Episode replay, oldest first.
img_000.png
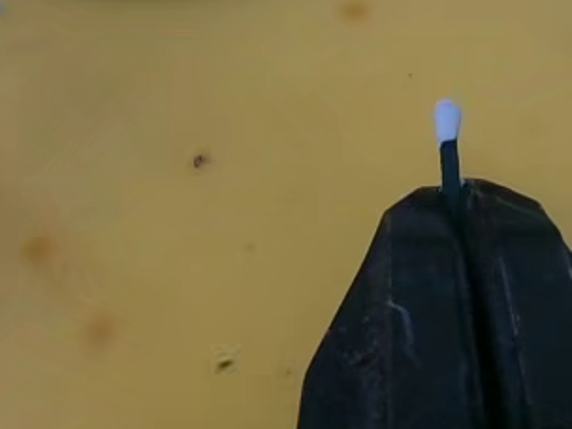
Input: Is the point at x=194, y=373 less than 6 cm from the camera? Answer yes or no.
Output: No
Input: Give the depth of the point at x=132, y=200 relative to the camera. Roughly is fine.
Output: Approximately 13 cm
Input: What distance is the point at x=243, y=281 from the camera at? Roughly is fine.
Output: Approximately 12 cm
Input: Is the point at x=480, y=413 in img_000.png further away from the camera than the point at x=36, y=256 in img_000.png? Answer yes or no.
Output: No
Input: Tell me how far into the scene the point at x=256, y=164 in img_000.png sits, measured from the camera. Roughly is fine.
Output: Approximately 13 cm
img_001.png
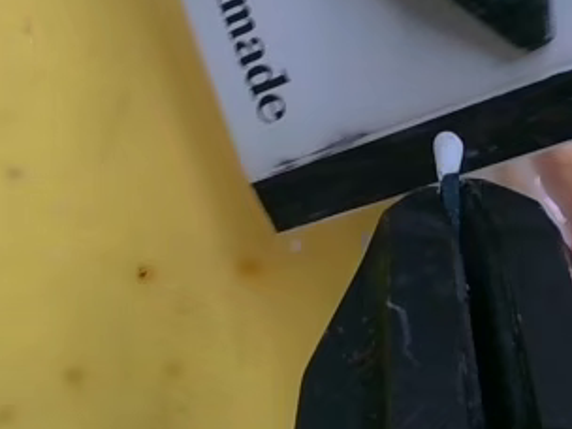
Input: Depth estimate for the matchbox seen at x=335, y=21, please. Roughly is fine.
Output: Approximately 12 cm
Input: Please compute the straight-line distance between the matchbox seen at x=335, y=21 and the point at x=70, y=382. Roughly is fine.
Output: Approximately 9 cm
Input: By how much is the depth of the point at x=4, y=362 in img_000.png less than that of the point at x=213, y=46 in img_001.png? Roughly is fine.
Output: 2 cm
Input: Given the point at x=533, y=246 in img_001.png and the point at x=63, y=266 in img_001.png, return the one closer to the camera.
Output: The point at x=533, y=246 in img_001.png
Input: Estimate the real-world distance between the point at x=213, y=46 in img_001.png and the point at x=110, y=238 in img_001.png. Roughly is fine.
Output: Approximately 5 cm
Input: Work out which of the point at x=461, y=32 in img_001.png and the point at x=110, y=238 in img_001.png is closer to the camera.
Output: The point at x=461, y=32 in img_001.png
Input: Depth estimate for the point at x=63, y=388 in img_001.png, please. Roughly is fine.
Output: Approximately 15 cm
